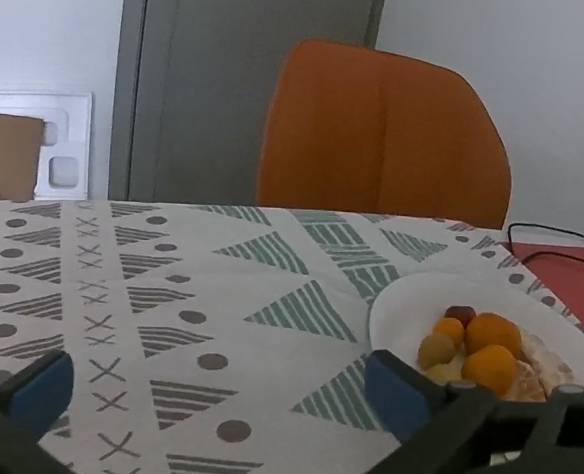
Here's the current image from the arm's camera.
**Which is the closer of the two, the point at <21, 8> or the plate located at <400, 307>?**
Closer: the plate located at <400, 307>

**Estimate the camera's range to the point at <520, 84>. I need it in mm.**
The camera is 1103 mm from the point at <520, 84>.

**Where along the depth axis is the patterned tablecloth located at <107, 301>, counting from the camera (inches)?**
12.5 in.

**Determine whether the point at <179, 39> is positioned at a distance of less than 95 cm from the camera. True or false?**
False.

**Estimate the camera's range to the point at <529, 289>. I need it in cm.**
The depth is 45.6 cm.

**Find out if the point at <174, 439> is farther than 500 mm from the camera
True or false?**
False.

